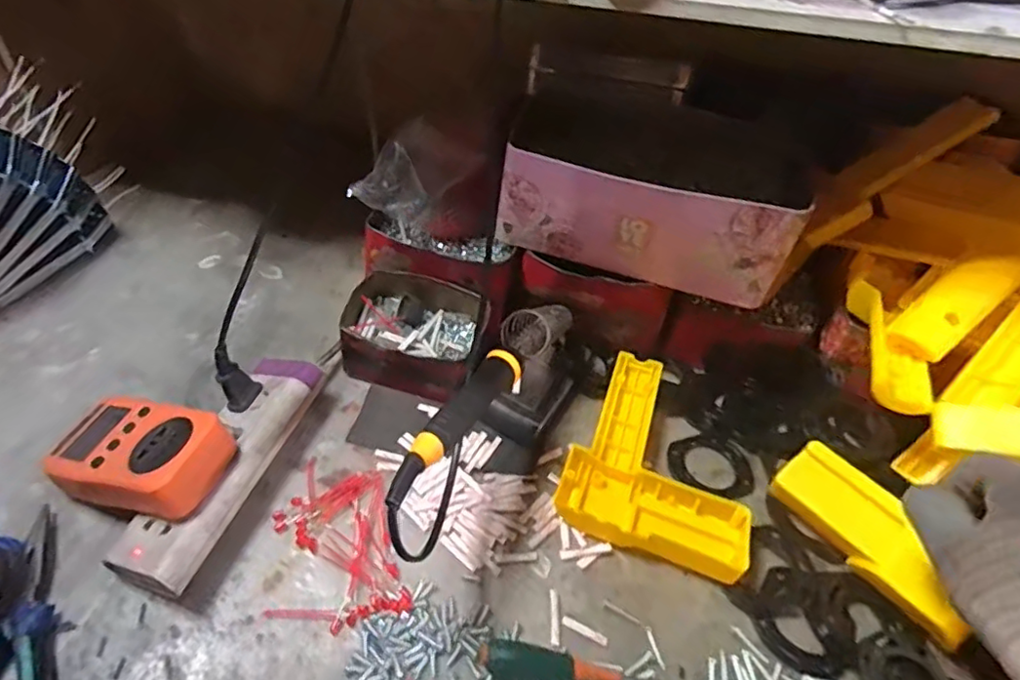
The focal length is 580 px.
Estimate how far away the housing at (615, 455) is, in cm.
41.5
